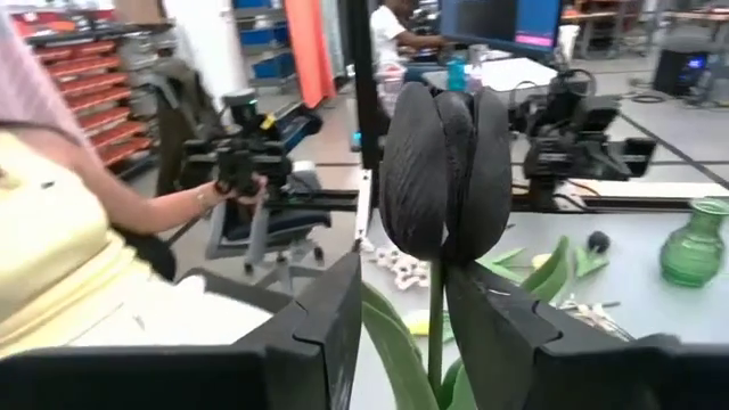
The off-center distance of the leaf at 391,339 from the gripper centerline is 3 millimeters to the left.
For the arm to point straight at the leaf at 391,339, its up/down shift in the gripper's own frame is 29 millimeters down.
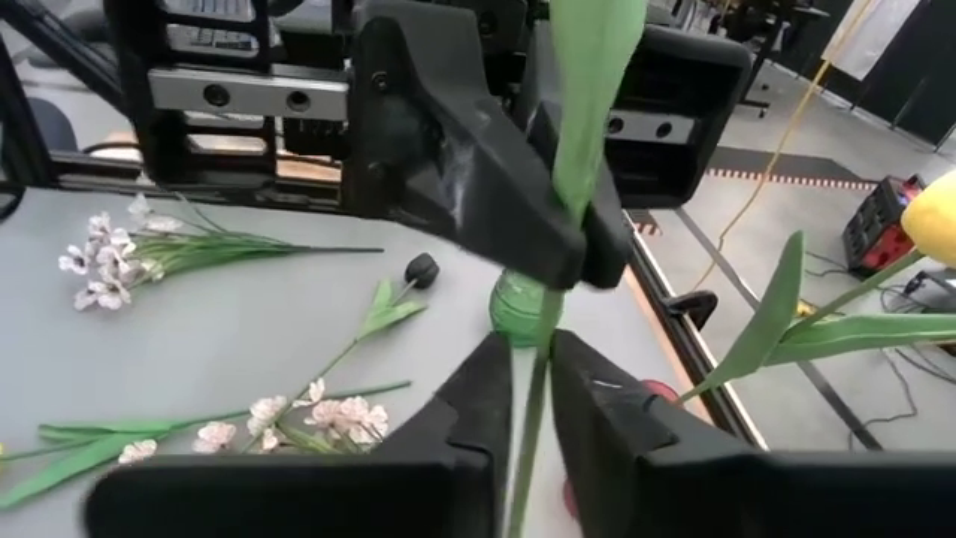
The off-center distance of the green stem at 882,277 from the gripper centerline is 162 millimeters to the right.
